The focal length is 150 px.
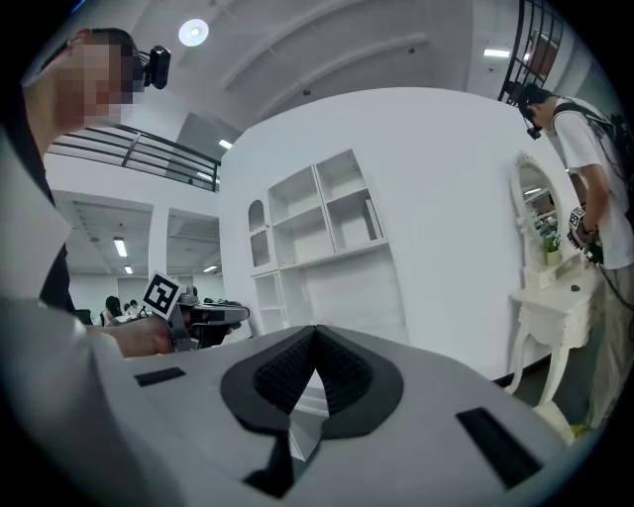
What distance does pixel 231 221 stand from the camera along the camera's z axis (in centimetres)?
185.3

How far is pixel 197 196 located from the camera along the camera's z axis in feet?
6.242

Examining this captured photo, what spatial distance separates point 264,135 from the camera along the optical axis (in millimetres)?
1691

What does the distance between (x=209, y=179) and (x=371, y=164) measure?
9.623ft

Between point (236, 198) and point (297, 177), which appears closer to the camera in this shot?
point (297, 177)

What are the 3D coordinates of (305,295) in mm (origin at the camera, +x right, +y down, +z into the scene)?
(-94, 370, 1232)

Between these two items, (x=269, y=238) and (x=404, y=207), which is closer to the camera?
(x=404, y=207)

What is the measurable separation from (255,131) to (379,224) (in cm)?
244.8

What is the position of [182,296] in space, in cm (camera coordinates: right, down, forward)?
(-22.9, 7.7, 20.0)

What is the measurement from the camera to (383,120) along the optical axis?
94.7 centimetres

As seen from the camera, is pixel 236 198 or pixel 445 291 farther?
pixel 236 198

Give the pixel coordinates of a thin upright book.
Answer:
(370, 220)

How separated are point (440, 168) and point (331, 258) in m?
0.977

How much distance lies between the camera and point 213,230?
2.520 meters

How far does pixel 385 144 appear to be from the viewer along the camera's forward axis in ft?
3.080

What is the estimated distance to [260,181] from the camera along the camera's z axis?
1.589m

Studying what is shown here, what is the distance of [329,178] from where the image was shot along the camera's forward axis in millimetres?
1097

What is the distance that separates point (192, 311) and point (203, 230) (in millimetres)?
2990
